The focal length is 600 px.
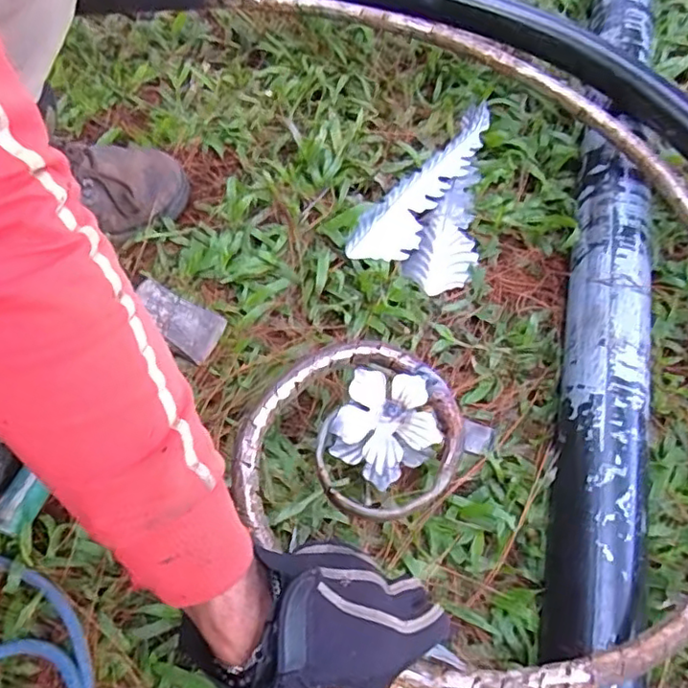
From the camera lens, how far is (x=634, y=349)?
53.4cm

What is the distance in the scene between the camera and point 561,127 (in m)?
0.702

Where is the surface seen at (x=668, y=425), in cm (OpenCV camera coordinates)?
(29.6, 7.5, 55.0)

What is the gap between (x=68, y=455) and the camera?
0.871 ft

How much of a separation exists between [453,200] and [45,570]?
528 millimetres

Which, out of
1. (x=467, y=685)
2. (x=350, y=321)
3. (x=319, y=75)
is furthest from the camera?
(x=319, y=75)

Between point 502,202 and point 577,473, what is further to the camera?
point 502,202

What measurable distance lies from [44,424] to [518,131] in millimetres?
638

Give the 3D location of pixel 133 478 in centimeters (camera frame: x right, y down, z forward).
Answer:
(-9.6, 6.1, 27.4)

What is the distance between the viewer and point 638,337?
543mm

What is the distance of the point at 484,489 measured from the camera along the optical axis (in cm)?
52.7

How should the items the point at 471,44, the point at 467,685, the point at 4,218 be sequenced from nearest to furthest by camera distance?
the point at 4,218 → the point at 467,685 → the point at 471,44

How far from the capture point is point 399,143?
0.702 m

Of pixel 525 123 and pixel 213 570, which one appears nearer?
pixel 213 570

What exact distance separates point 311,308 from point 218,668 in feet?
1.178

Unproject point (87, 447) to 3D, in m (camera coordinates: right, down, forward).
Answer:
(-0.113, 0.045, 0.265)

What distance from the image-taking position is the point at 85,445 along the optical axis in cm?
26.4

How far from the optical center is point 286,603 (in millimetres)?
307

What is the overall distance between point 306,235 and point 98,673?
17.29 inches

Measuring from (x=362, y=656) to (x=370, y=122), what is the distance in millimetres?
583

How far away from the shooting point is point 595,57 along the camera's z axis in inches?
25.55

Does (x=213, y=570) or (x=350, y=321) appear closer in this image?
(x=213, y=570)

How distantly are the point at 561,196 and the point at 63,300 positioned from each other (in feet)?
1.857
